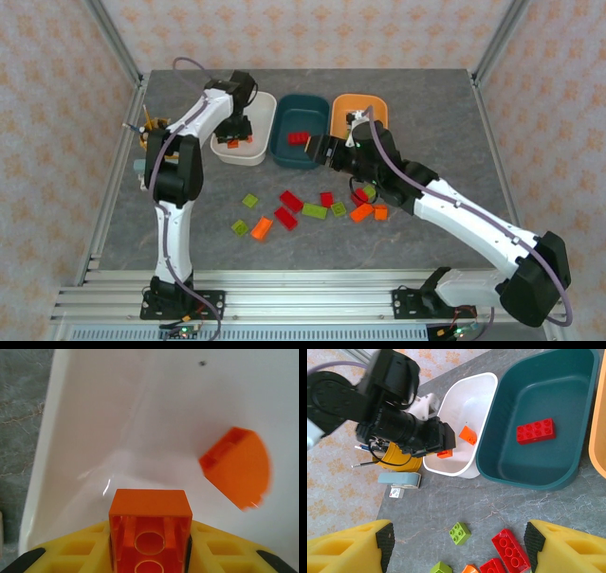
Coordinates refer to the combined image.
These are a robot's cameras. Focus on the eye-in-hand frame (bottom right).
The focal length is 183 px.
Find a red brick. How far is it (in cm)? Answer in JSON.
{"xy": [510, 551], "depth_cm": 28.9}
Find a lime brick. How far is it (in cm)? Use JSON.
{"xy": [460, 533], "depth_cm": 35.6}
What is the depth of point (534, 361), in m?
0.337
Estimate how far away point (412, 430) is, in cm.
30.5
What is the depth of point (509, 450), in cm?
36.9
